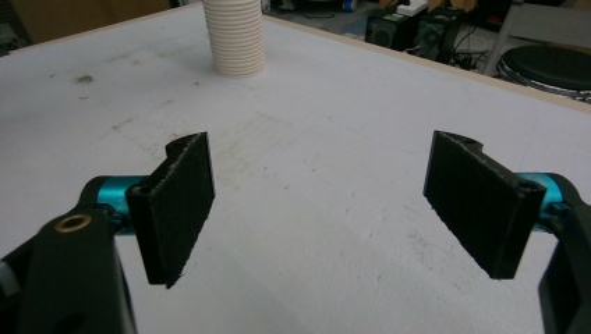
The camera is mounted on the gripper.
Check the photo: how much farther is the point at (151, 24) than the point at (482, 117) (inches)?
Answer: 9.2 in.
What depth would a depth sensor at the camera report for the point at (205, 159) (inches)?
Answer: 4.4 in.
From the viewpoint of this shot, is the point at (460, 78) under 40 in away? (yes/no)
Answer: Yes.
From this vantage point, how far off is the point at (409, 244) (inches)?
Answer: 8.6 in.
I wonder if the point at (272, 160) is further away from the camera than the point at (547, 48). (yes/no)
Answer: No.
